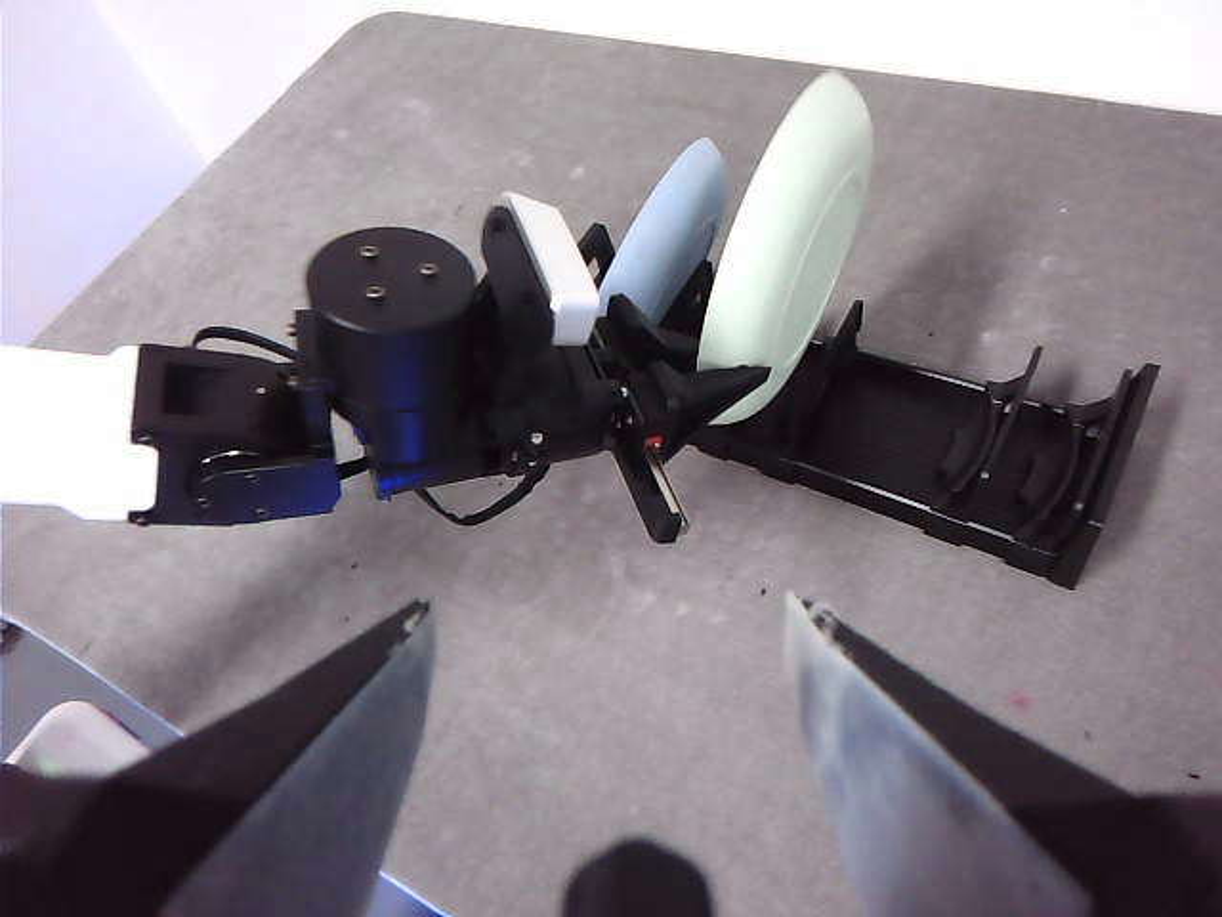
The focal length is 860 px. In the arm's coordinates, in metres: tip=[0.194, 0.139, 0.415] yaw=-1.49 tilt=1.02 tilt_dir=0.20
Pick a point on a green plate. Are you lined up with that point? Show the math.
Green plate: pixel (787, 218)
Going straight down, the gripper lands: below the image
Offset right in the image ≈ 0.048 m
Offset up in the image ≈ 0.256 m
Image right, in the arm's axes = (cos(yaw), sin(yaw)) = (cos(-1.49), sin(-1.49)) = (0.081, -0.997)
Image up, in the arm's axes = (-sin(yaw), cos(yaw)) = (0.997, 0.081)
Move = offset right × image right + offset up × image up = 0.048 × (0.081, -0.997) + 0.256 × (0.997, 0.081) = (0.259, -0.027) m
New position = tip + move = (0.194, 0.139) + (0.259, -0.027) = (0.453, 0.112) m
Length of the move = √(0.259² + (-0.027)²) = 0.260 m
Lined up (within 0.02 m)? 0.260 ≥ 0.02, so no
